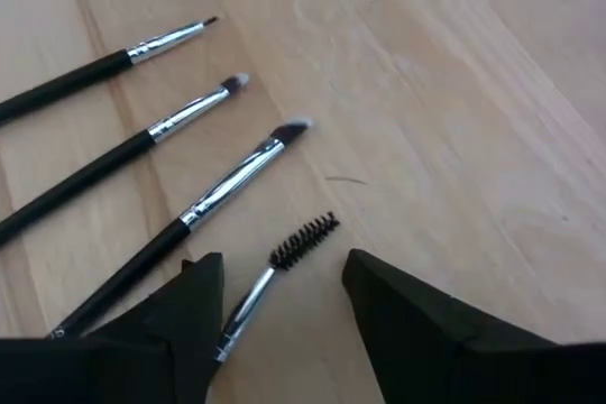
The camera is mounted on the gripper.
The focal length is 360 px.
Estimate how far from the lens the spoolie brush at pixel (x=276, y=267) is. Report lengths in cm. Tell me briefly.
About 10 cm from the camera.
